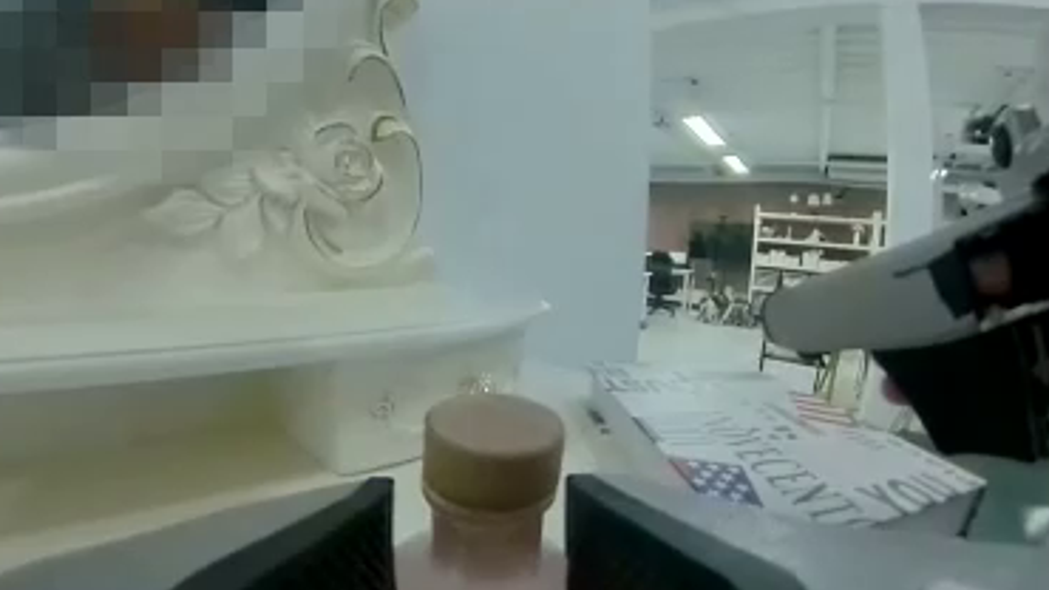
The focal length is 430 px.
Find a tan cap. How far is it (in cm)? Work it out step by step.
Location: (489, 449)
Edge pixels: (426, 453), (559, 453)
Size in pixels = 559 - 426 = 133 px
Actual size ≈ 3.3 cm
Depth = focal length * actual size / size in pixels = 430 * 3.3 / 133 = 10.7 cm
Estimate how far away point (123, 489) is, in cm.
17.5
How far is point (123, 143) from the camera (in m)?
0.206
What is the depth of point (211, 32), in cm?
24.2
